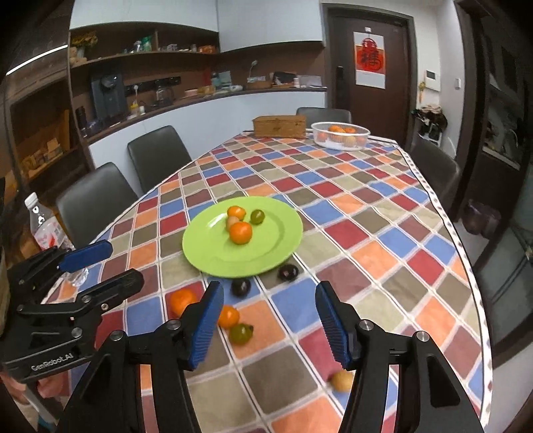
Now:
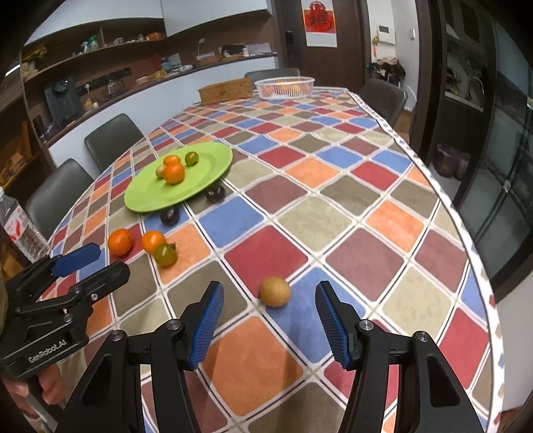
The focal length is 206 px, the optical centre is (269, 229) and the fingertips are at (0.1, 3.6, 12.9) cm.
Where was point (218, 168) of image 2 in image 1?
[289, 240]
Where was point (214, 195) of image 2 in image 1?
[289, 275]
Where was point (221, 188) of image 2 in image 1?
[295, 268]
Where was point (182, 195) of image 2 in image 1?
[252, 264]
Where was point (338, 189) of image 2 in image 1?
[396, 284]
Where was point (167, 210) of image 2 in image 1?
[239, 283]
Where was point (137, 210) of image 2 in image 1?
[199, 268]
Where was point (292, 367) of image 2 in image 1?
out of view
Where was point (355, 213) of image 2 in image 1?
[407, 310]
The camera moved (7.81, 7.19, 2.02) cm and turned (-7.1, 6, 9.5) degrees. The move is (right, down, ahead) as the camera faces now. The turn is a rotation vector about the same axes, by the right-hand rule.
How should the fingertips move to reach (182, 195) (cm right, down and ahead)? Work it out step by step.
Same point in image 1: (252, 264)
Lens distortion: too large to triangulate
Estimated depth ≈ 28.2 cm
Right of the camera ≈ -12.9 cm
Down from the camera ≈ -5.1 cm
From the fingertips = (right, down, depth) - fingertips = (-12.9, -5.1, 28.2) - (0.1, 3.6, 12.9) = (-13.0, -8.7, 15.3) cm
Between the fingers? no
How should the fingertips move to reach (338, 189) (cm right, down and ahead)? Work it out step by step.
Same point in image 1: (396, 284)
Lens distortion: too large to triangulate
Estimated depth ≈ 26.7 cm
Right of the camera ≈ 9.4 cm
Down from the camera ≈ -5.4 cm
From the fingertips = (right, down, depth) - fingertips = (9.4, -5.4, 26.7) - (0.1, 3.6, 12.9) = (9.3, -9.0, 13.8) cm
Between the fingers? no
